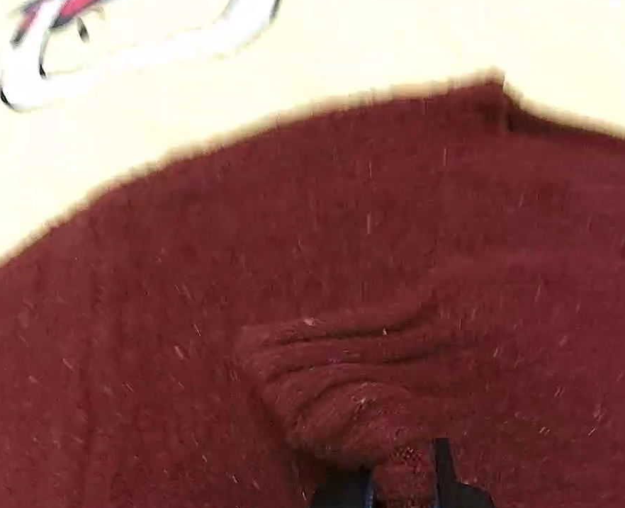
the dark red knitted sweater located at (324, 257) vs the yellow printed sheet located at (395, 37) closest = The dark red knitted sweater.
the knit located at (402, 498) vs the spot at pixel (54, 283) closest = The knit located at (402, 498).
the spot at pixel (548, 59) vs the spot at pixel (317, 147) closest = The spot at pixel (317, 147).
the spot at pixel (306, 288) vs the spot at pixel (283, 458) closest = The spot at pixel (283, 458).
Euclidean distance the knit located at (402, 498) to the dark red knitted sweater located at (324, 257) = 7.8 cm.
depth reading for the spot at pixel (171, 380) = 12.8 cm.
